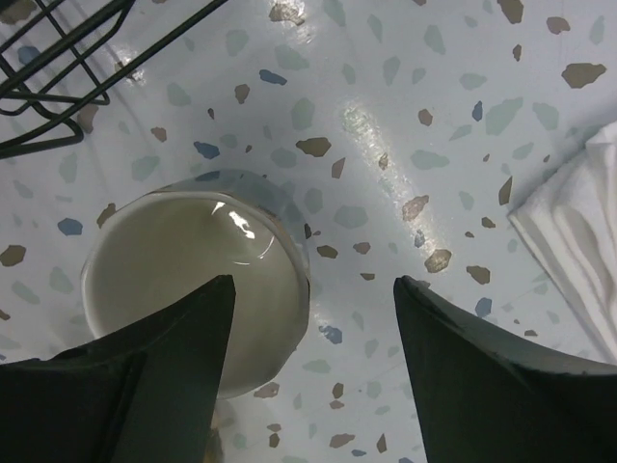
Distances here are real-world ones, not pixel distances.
- d(the point at (34,177), the point at (394,130)): 0.224 meters.
- line length the point at (427,262) to the point at (15,302): 0.281 meters.
- depth to the point at (34,177): 0.233 meters.
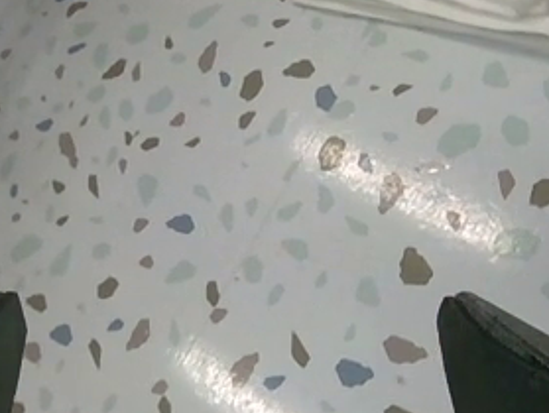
- d(the point at (492,231), the point at (87,398)): 0.242 meters.
- line length the point at (91,203) to the point at (136,118): 0.060 meters.
- depth to the point at (492,231): 0.352 meters.
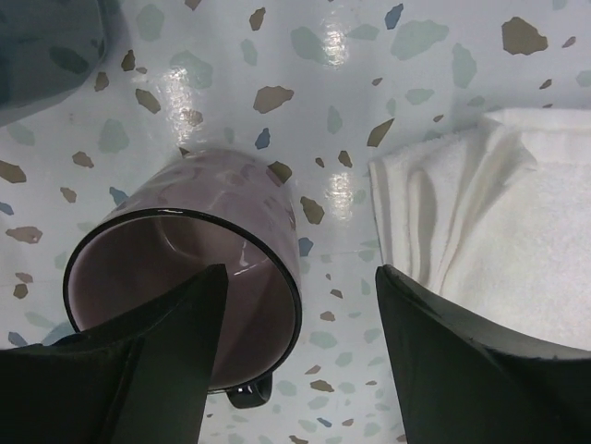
- d(the point at (125,81), the point at (259,117)): 0.068 meters.
- line length the point at (416,162) to the point at (60,197): 0.197 meters.
- depth to the point at (259,117): 0.187 meters.
